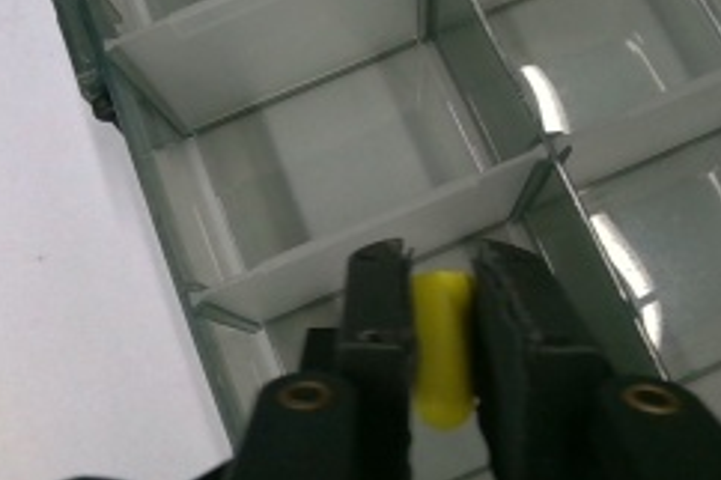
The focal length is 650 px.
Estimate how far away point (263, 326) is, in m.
0.14
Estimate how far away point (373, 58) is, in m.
0.15
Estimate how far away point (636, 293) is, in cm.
13.9
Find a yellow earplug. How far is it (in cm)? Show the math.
Pixel: (445, 347)
Opposite edges: (442, 269), (442, 427)
Size in the image = 427 - 269 = 158 px
True size ~ 2.2 cm
Depth = focal length * true size / size in the image = 650 * 2.2 / 158 = 9.1 cm
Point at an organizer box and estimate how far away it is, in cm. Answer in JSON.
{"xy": [236, 28], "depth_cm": 12.2}
